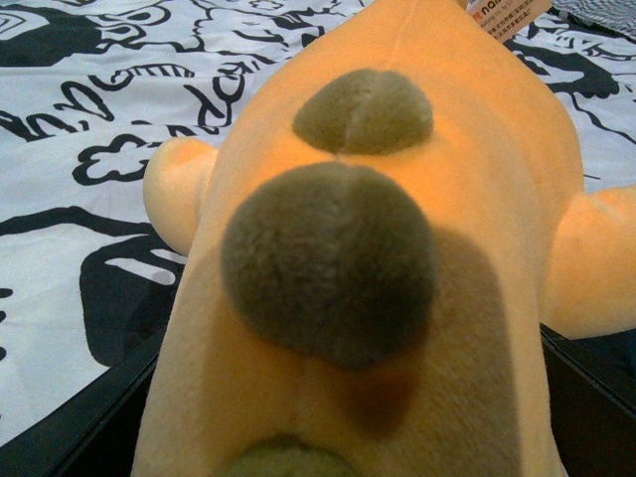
Q: Between the plush at (343, 437) and pixel (199, 408), how far is it? Use millimetres. Tell me briefly.
A: Roughly 23 mm in a straight line.
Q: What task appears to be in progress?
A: Grasping a soft toy
Q: Pixel (115, 22) is how far from the camera? Use millimetres. Tell me briefly.
A: Somewhere near 551 mm.
Q: Tell me the distance from the viewpoint to pixel (199, 408). Use millimetres. Tell me briefly.
A: Estimated at 61 mm.
Q: camera to the plush at (343, 437) distance pls
Use millimetres. Tell me briefly.
A: I'd estimate 58 mm.
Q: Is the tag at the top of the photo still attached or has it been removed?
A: Still attached
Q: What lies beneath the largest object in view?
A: A white fabric with black drawings and lettering lies beneath it.
